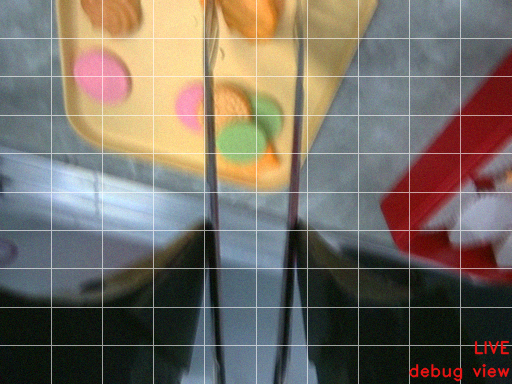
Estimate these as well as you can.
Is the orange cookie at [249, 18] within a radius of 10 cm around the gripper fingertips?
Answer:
no
